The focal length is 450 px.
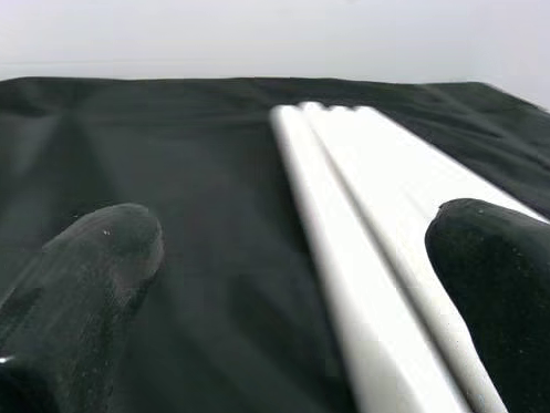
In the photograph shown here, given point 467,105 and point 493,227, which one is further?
point 467,105

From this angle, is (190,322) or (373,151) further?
(373,151)

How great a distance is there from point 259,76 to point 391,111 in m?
0.154

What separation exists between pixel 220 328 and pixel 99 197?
0.146 meters

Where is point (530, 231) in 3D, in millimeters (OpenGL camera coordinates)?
(42, -4, -75)

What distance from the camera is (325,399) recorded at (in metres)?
0.193

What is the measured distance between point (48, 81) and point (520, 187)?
0.457 meters

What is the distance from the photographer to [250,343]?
21.6 cm

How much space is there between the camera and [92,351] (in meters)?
0.065

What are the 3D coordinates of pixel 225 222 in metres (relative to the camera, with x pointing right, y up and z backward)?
(-0.033, -0.010, -0.301)

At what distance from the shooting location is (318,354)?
214mm

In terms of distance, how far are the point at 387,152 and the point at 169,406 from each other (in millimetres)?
253

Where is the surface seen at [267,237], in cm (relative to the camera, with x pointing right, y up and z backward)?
(-0.5, -2.0, -29.1)

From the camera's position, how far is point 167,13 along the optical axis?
1.485ft

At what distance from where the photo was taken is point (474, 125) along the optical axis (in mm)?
487

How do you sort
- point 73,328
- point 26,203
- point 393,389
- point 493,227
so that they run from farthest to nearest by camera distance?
point 26,203 > point 393,389 > point 493,227 > point 73,328

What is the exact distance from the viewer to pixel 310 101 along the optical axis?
1.655 ft

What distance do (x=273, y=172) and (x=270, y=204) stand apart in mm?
47

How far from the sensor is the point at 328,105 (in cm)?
49.5

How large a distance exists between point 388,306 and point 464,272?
130 mm

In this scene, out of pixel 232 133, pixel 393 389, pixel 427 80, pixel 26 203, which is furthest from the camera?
pixel 427 80

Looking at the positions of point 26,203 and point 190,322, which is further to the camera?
point 26,203

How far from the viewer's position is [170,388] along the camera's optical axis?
0.190 m
